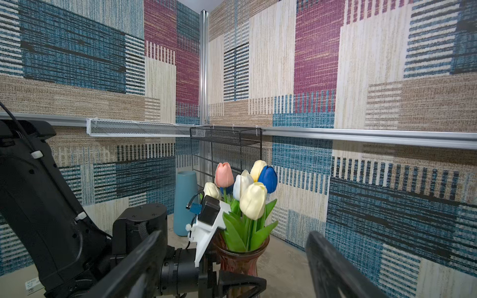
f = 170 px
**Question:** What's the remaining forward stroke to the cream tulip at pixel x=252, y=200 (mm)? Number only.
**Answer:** 129

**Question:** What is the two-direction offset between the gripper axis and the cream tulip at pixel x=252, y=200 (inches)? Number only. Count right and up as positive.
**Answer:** [1.1, -3.6]

